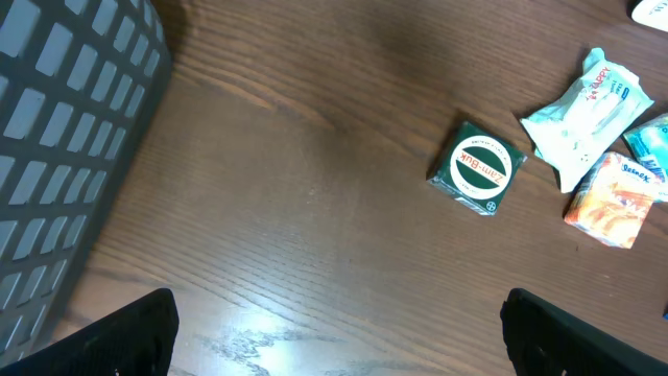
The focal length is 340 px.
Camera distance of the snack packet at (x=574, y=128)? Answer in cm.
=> Close to 29.5 cm.
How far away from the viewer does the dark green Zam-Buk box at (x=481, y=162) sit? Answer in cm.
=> Its depth is about 29.8 cm.
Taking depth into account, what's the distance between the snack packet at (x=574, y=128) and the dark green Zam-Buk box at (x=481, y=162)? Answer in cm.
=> Around 8.6 cm.
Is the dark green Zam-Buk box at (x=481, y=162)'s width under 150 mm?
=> Yes.
